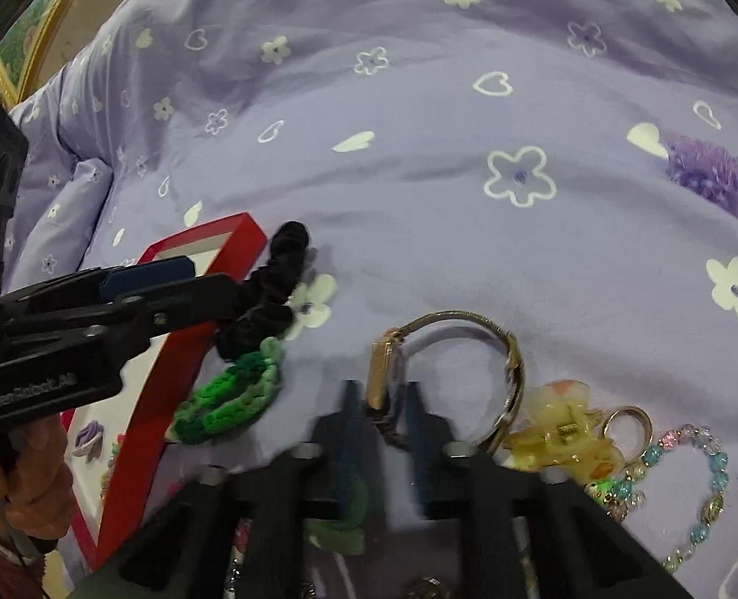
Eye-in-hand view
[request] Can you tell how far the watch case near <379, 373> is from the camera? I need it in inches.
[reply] 4.6
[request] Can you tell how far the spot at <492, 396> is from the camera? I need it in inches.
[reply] 4.4
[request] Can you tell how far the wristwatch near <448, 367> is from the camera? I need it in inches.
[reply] 4.9
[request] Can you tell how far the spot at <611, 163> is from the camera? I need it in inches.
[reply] 5.2
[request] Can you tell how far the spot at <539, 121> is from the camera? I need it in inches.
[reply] 7.3
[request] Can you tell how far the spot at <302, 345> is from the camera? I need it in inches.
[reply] 6.3
